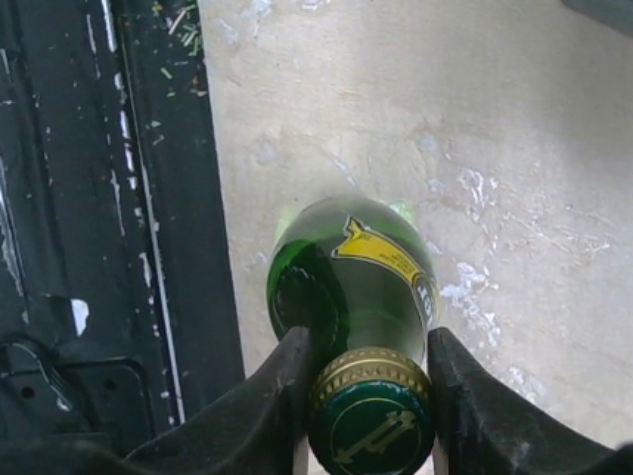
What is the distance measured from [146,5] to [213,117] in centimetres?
6.3

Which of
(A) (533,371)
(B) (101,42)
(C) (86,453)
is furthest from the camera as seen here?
(A) (533,371)

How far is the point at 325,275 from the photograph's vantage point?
0.580 ft

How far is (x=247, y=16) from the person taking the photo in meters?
0.283

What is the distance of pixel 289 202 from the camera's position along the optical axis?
0.973ft

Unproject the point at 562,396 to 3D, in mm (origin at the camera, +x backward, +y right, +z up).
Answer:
(-311, 140, -90)

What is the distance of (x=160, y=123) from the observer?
0.973 ft

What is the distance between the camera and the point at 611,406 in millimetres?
313

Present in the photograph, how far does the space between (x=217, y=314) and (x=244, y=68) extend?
0.124 meters

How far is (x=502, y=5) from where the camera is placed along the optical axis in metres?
0.280

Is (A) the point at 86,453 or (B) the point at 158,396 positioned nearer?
(A) the point at 86,453

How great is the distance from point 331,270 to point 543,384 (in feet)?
0.642

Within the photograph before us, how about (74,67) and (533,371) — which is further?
(533,371)

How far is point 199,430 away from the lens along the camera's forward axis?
0.080 m

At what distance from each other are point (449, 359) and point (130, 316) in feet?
0.732

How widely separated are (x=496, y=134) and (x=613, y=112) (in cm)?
6.2

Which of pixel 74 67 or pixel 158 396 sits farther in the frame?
pixel 158 396

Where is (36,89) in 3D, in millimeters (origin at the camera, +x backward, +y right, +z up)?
(-284, -128, 68)

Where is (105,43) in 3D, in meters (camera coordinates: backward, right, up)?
(-0.283, -0.096, 0.089)

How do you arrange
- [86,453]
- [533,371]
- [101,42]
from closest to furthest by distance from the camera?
[86,453], [101,42], [533,371]

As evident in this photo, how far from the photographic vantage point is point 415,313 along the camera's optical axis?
17.1cm

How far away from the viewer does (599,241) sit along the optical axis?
29.8cm

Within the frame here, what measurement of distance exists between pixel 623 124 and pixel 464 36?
3.75 inches
